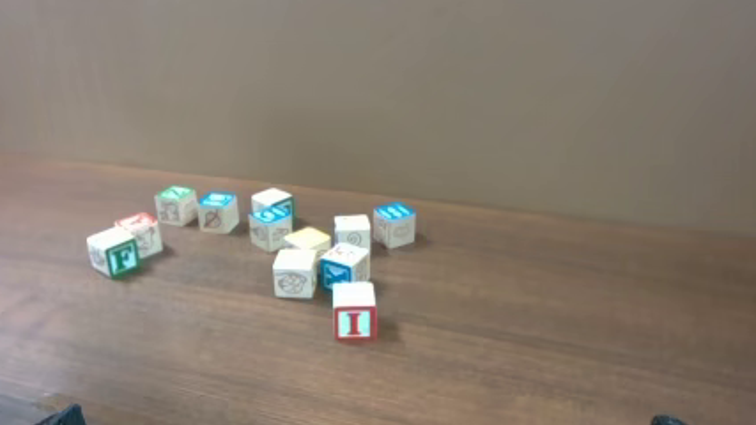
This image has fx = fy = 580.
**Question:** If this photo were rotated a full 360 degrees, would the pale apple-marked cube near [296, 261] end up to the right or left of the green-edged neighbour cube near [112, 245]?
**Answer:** Right

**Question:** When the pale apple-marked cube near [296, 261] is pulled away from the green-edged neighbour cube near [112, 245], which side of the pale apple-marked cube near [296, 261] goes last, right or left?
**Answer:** Left

